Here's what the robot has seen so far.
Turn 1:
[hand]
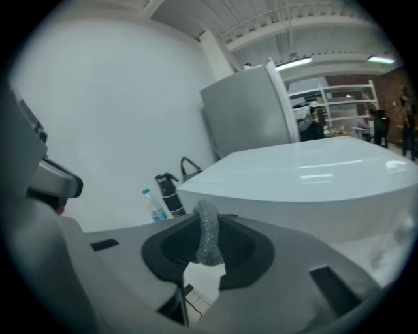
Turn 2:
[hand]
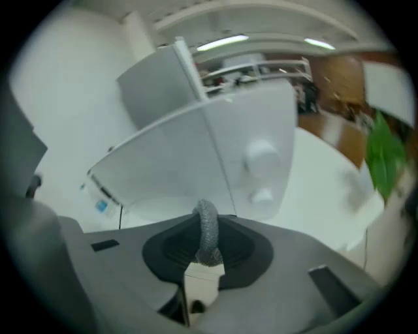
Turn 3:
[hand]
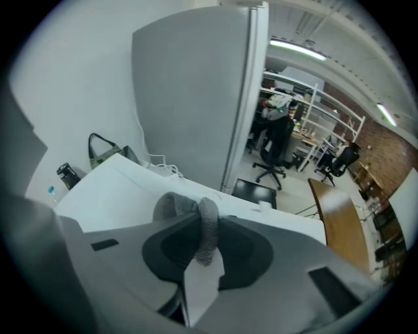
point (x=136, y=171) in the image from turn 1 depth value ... 40.3 cm
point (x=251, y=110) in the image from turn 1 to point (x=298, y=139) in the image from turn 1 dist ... 33.2 cm
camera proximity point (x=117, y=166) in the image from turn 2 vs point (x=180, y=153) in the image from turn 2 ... point (x=180, y=153) in the image from turn 2
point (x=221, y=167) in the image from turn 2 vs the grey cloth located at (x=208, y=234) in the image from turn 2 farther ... point (x=221, y=167) in the image from turn 2
